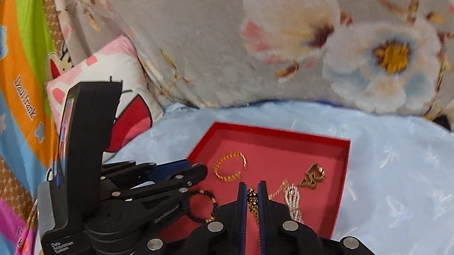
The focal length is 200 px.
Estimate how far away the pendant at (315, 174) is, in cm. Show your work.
Actual size ~ 3.8 cm
Edge pixels: (306, 187), (322, 166)
Size in the image = sqrt((322 - 306)**2 + (187 - 166)**2) = 26 px
Depth = focal length * actual size / size in the image = 200 * 3.8 / 26 = 29.2 cm
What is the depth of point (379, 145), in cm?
27.0
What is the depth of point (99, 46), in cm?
43.3
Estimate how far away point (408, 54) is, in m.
0.21
